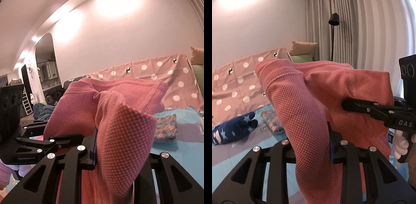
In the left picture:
1. The surface at x=108, y=51 is further than the surface at x=122, y=132 by how much? Give it in inches. Answer in JSON.
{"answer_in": 49.8}
2. distance camera the folded patterned garment seen at x=165, y=129
Give it in inches. Answer in JSON.
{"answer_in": 13.8}
3. I'd like to know which is nearer the camera: the surface at x=138, y=128 or the surface at x=163, y=60. Answer in JSON.
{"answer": "surface at x=138, y=128"}
